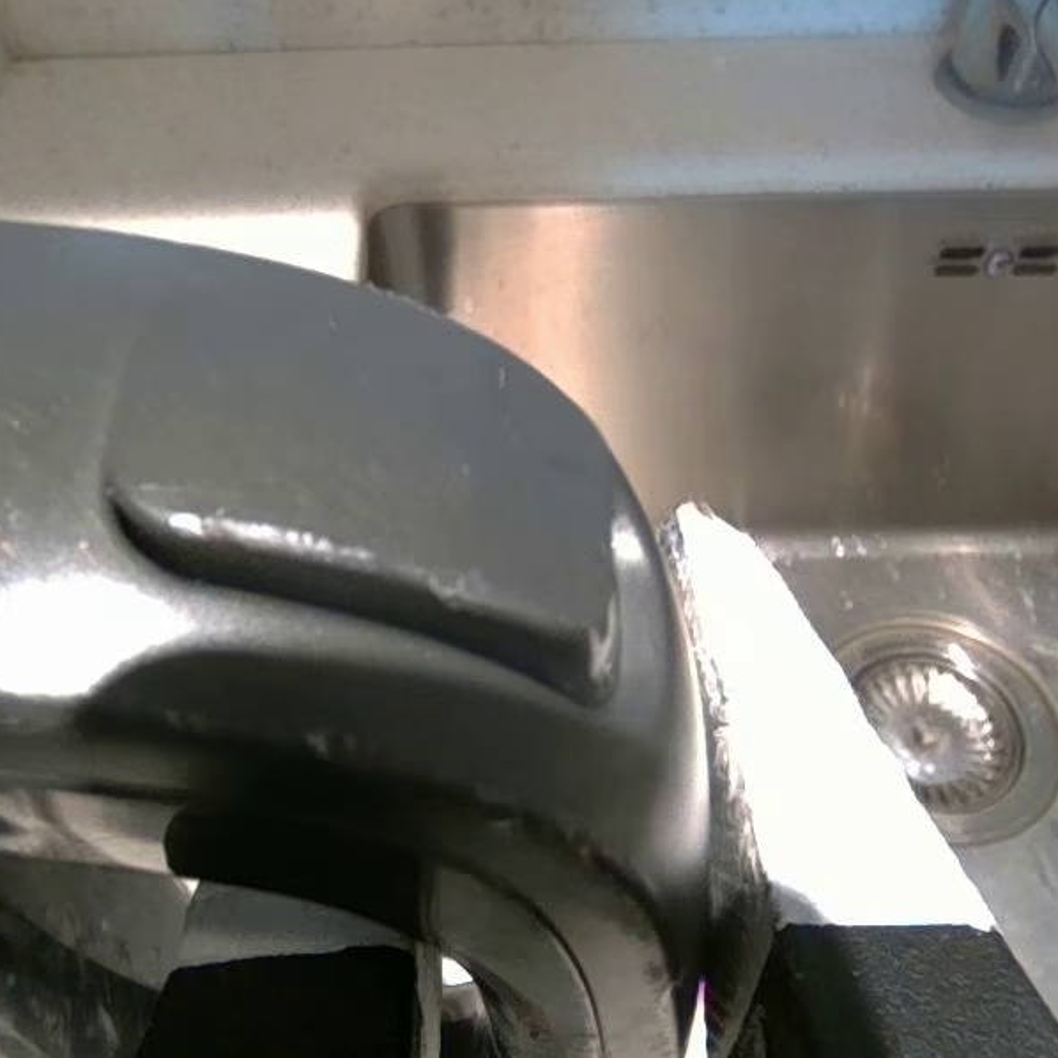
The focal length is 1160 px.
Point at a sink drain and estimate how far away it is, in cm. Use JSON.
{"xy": [958, 708], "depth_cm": 54.3}
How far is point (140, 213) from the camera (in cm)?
42.0
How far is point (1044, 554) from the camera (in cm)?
58.1
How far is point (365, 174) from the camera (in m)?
0.429
